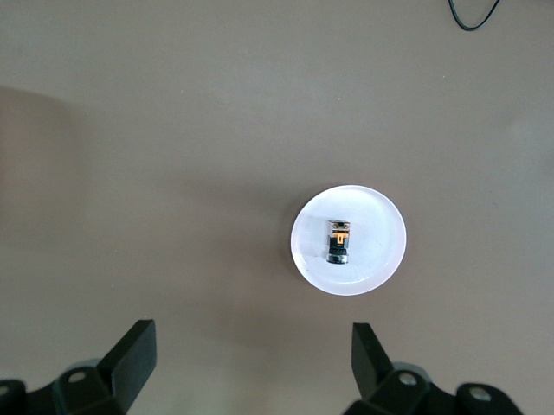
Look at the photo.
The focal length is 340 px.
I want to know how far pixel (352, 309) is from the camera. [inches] 22.9 inches
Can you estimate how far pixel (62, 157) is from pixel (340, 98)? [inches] 17.8 inches
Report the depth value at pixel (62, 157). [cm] 53.7 centimetres
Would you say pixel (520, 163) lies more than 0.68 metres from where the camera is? nope
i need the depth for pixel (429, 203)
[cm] 54.1 centimetres
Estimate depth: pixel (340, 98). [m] 0.510 metres
